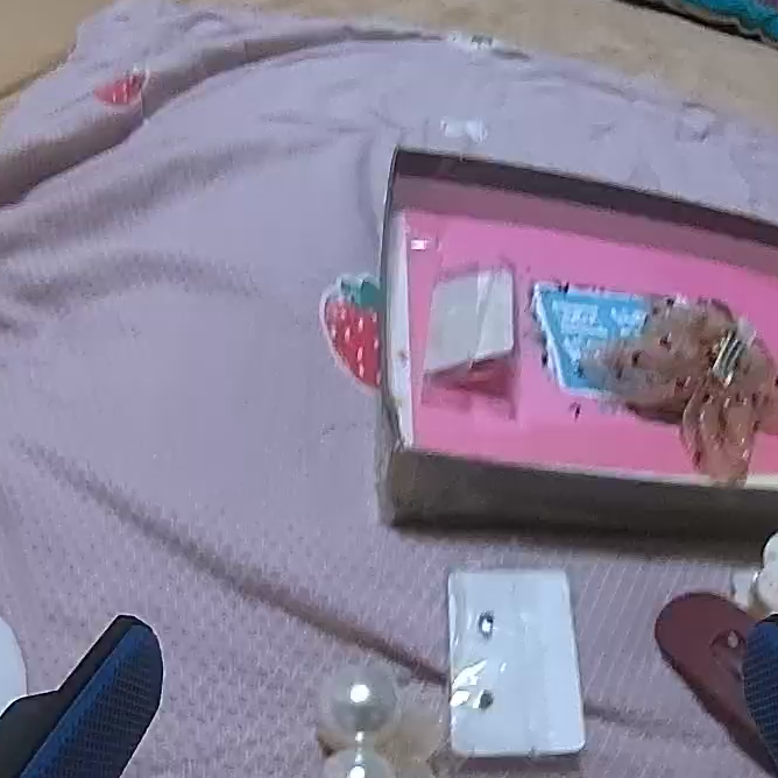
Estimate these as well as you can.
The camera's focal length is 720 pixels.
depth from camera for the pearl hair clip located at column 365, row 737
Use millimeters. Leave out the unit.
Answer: 181
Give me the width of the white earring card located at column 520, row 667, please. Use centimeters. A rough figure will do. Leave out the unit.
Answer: 4
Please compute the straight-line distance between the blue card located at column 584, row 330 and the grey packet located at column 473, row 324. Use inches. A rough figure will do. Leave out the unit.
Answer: 3
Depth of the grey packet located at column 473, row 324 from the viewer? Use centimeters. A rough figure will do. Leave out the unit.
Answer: 31
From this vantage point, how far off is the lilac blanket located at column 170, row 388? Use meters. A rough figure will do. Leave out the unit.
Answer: 0.27
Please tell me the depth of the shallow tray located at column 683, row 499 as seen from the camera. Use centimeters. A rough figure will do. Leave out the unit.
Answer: 25
